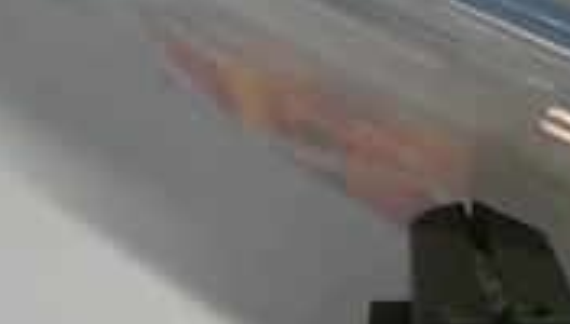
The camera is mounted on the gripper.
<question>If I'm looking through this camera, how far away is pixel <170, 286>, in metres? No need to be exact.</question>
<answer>0.16</answer>
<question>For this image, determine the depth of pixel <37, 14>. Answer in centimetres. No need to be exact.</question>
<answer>23</answer>
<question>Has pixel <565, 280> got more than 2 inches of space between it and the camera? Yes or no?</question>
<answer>Yes.</answer>
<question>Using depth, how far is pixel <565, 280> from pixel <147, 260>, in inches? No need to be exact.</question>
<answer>4</answer>
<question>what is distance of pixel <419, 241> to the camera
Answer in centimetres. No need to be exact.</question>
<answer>9</answer>
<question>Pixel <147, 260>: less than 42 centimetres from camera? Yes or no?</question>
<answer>Yes.</answer>
